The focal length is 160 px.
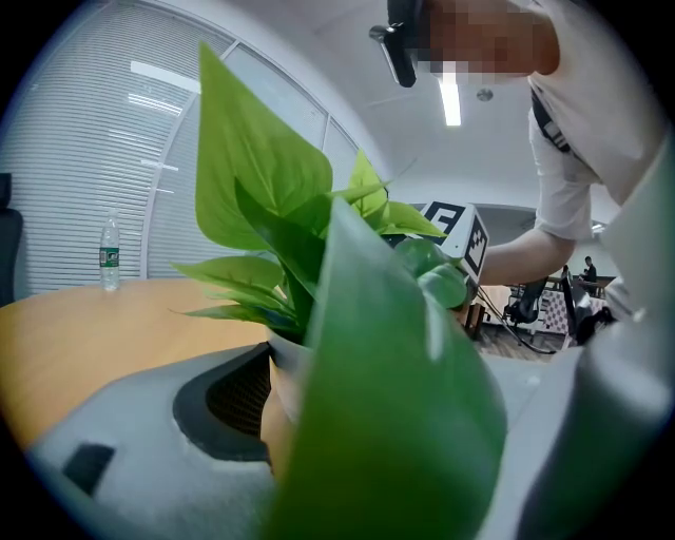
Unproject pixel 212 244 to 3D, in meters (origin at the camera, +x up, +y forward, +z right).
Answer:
(0.128, 0.721, -0.674)

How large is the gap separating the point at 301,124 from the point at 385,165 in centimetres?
205.4

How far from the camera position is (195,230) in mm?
639

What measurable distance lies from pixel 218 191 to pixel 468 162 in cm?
348.4

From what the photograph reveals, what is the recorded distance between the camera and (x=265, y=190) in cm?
9.8

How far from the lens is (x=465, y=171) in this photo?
7.007 feet

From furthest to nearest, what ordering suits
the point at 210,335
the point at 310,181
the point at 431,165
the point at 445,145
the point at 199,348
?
1. the point at 431,165
2. the point at 445,145
3. the point at 210,335
4. the point at 199,348
5. the point at 310,181

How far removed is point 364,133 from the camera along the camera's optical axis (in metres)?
1.918

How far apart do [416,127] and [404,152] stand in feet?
2.140

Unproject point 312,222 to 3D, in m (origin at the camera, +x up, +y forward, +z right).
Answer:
(0.033, 0.110, -0.018)

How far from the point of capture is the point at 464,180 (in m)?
2.211

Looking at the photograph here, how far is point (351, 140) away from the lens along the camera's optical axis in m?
1.663

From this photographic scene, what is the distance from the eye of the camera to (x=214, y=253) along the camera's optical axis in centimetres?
73.5

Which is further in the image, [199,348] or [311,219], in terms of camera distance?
[199,348]

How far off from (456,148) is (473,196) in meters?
0.884

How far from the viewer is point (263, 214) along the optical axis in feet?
0.316

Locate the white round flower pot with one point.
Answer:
(288, 364)

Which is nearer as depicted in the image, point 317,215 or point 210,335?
point 317,215
